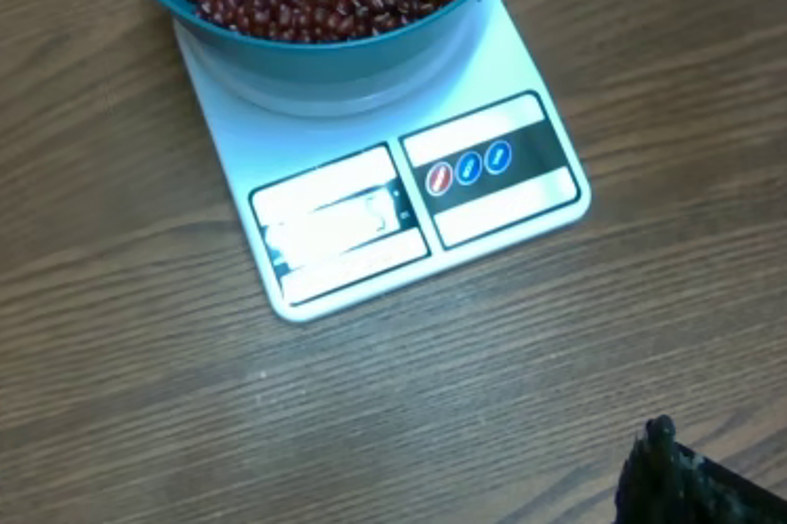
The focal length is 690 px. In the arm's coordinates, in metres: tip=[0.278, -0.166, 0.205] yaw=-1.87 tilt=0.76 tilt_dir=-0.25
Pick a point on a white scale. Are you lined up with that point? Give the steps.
White scale: pixel (400, 186)
Going straight down, the gripper lands at: (326, 451)
Offset right in the image ~ 0.033 m
Offset up in the image ~ 0.115 m
Image right, in the arm's axes = (cos(yaw), sin(yaw)) = (cos(-1.87), sin(-1.87)) = (-0.295, -0.956)
Image up, in the arm's axes = (-sin(yaw), cos(yaw)) = (0.956, -0.295)
Move = offset right * image right + offset up * image up = 0.033 * (-0.295, -0.956) + 0.115 * (0.956, -0.295) = (0.100, -0.065) m
Target = tip + move = (0.278, -0.166) + (0.100, -0.065) = (0.378, -0.231) m
Length of the move = sqrt(0.100**2 + (-0.065)**2) = 0.119 m
Lined up (within 0.02 m)? 0.119 >= 0.02, so no
